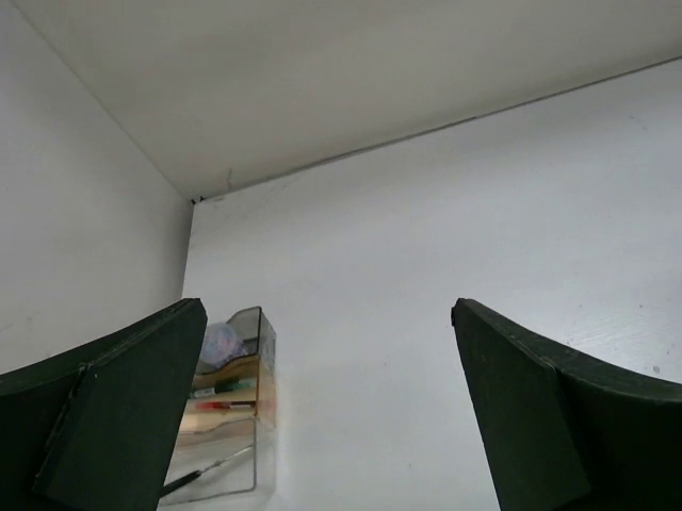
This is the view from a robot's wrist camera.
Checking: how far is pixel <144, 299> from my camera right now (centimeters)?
68.4 cm
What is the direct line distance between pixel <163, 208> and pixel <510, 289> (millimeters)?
650 mm
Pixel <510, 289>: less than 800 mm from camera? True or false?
true
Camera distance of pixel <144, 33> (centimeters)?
64.7 cm
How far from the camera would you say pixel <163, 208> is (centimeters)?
81.7 cm
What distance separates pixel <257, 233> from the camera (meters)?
0.775 m
